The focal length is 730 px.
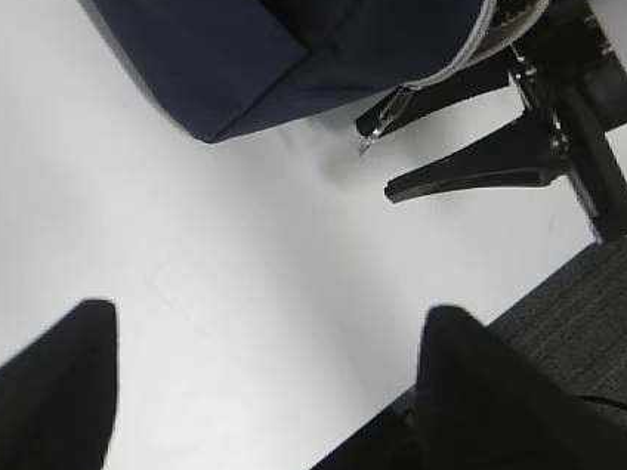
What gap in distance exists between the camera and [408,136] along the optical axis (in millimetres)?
376

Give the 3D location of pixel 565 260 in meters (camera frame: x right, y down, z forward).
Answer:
(0.135, 0.013, 0.404)

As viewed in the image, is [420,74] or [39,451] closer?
[39,451]

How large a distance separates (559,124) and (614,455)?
208mm

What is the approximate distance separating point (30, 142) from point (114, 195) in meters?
0.043

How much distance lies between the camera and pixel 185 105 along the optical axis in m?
0.319

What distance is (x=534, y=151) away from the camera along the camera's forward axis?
0.897ft

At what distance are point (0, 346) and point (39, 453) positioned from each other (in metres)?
0.246

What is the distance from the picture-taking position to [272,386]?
1.132 feet

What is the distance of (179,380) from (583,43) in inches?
8.52

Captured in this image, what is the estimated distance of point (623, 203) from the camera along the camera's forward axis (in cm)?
26.2

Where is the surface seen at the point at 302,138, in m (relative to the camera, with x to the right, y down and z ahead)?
(-0.005, -0.048, 0.356)

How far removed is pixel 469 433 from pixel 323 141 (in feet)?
0.880

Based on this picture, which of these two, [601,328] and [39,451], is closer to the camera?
[39,451]

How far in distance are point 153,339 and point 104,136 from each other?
94 millimetres

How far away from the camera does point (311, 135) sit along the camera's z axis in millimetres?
358

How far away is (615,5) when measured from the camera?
232mm

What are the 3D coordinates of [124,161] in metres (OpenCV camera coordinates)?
(-0.086, -0.033, 0.326)

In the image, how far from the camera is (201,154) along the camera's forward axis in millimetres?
339

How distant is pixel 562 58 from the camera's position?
0.269 metres

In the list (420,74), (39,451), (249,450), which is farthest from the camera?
(249,450)

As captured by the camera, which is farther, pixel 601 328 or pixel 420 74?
pixel 601 328

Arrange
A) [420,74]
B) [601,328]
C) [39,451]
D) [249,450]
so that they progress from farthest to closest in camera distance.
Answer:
[601,328], [249,450], [420,74], [39,451]
